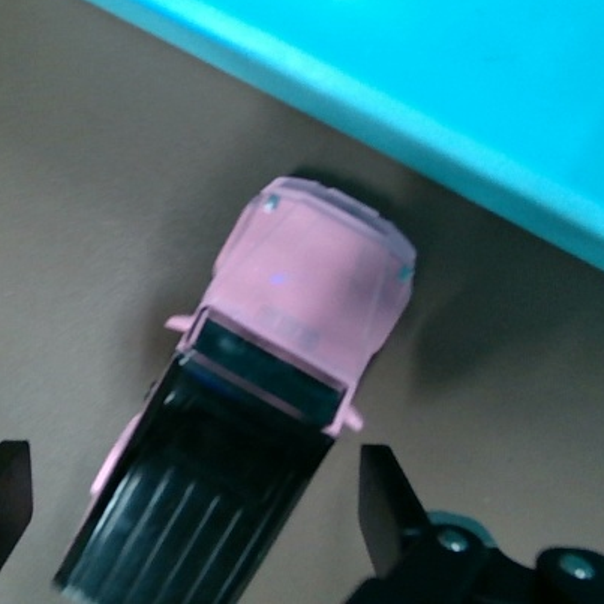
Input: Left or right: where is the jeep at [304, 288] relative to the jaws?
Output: right
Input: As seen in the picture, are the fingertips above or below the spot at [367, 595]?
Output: above
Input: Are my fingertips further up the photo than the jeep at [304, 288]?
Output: no
